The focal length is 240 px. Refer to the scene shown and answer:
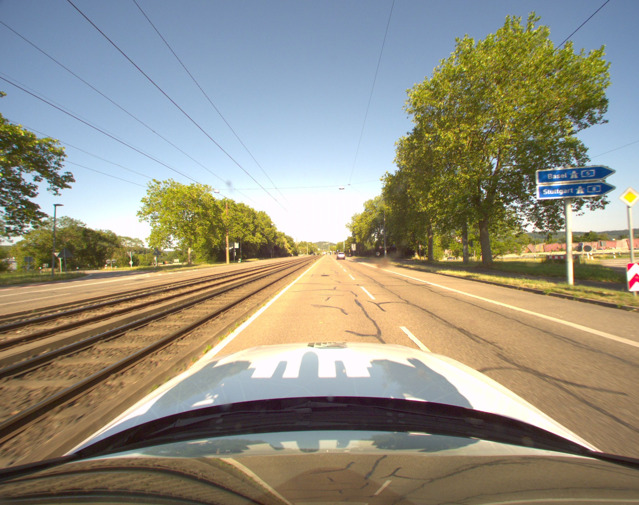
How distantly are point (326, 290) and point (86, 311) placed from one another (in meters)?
7.78

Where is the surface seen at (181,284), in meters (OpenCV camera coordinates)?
(-8.02, 1.85, 13.48)

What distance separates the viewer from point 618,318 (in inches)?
206

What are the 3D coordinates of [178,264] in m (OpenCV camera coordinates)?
(-25.69, 2.36, 42.13)

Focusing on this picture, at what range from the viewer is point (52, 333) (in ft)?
17.1

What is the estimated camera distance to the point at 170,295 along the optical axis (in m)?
9.23

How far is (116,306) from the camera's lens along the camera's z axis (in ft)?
27.5

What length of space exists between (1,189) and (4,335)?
68.9ft

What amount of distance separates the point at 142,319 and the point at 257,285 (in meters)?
7.10

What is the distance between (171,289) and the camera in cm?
1145

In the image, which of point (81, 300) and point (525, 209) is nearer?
point (81, 300)

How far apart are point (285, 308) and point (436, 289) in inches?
256

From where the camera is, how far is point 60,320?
646cm

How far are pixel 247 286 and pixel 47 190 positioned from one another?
19.0 metres

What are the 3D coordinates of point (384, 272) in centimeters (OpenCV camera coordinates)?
(460, 160, 1814)

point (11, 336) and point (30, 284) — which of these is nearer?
point (11, 336)

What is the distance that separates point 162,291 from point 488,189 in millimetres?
20825

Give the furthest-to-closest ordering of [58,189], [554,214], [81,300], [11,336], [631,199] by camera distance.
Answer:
1. [554,214]
2. [58,189]
3. [81,300]
4. [631,199]
5. [11,336]

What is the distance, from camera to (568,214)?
16.7 m

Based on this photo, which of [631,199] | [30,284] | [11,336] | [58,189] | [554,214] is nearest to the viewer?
[11,336]

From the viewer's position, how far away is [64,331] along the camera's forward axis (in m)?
5.37

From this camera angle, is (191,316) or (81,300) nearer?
(191,316)

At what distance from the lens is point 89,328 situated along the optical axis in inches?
204
